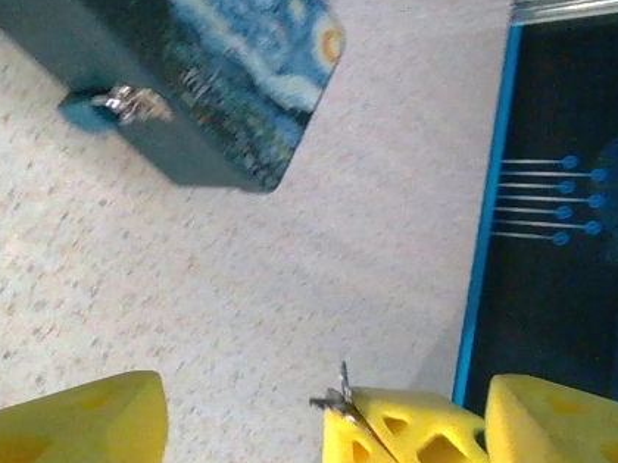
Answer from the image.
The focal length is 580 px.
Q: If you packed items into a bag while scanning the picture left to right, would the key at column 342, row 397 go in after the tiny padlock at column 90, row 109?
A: yes
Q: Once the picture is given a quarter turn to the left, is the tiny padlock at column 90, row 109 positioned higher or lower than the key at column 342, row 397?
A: lower
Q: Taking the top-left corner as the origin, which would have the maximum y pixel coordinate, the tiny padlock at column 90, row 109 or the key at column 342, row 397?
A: the key
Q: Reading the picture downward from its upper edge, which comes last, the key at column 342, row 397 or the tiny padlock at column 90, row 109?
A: the key
